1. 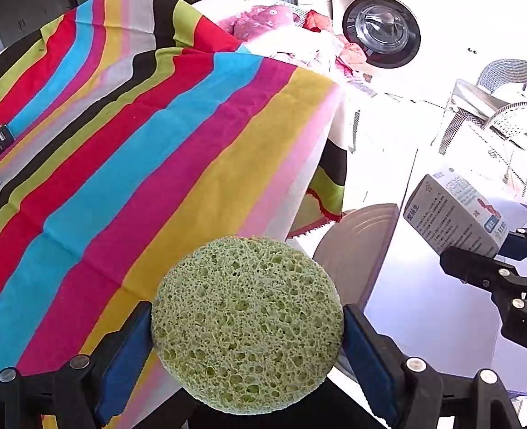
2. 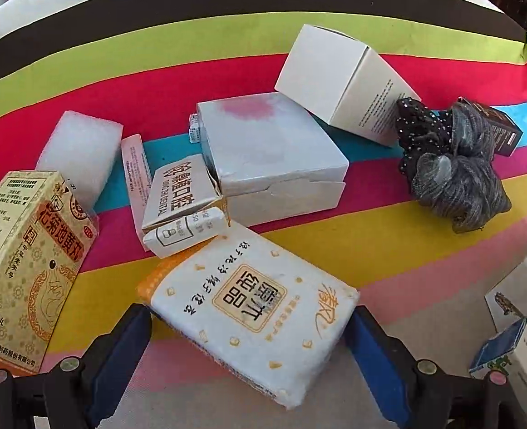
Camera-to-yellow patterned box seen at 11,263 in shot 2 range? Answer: approximately 3.2 inches
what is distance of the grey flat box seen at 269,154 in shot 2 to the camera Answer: approximately 5.3 inches
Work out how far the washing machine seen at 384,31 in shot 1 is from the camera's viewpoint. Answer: approximately 58.5 inches
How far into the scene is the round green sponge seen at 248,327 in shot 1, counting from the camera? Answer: approximately 3.8 inches
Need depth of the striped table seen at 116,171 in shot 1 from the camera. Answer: approximately 8.0 inches
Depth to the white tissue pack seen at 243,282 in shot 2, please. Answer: approximately 3.9 inches
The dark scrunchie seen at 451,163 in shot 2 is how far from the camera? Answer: approximately 5.1 inches
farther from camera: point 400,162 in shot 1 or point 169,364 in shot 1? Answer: point 400,162 in shot 1
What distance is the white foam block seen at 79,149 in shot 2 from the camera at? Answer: approximately 5.5 inches
